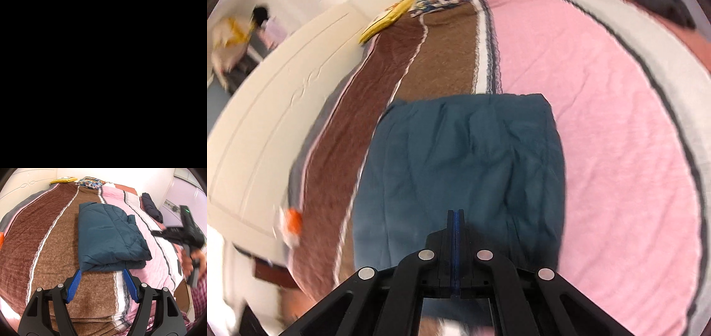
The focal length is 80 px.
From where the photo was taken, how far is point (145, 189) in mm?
1188

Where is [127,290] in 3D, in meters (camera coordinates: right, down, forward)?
(0.090, 0.149, 0.259)

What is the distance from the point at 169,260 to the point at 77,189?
4.413ft

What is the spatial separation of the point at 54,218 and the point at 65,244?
224 mm

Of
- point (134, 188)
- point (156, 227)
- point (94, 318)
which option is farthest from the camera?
point (134, 188)

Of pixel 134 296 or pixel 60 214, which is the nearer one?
pixel 134 296

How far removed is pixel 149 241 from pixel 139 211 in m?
0.685

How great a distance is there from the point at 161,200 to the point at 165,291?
2.453 metres

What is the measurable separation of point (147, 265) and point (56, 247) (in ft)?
1.397

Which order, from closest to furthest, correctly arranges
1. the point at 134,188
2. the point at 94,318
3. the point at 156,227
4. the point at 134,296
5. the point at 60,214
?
the point at 134,296
the point at 94,318
the point at 60,214
the point at 156,227
the point at 134,188

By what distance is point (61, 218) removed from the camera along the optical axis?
376 mm

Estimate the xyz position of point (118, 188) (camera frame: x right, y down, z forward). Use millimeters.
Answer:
(268, -1055, 1016)

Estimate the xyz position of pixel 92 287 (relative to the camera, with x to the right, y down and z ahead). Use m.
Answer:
(-0.034, 0.118, 0.234)

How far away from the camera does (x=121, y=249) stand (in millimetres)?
217

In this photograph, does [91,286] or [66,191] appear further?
[66,191]

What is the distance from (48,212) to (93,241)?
0.434 metres

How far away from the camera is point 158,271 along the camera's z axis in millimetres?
348

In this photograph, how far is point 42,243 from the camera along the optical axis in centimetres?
25.6

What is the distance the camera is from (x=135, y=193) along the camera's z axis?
1.115 metres

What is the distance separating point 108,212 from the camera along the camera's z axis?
278 mm

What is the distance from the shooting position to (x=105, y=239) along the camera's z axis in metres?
0.225

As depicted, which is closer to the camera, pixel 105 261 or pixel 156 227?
pixel 105 261

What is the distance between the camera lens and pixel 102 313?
19.8 cm
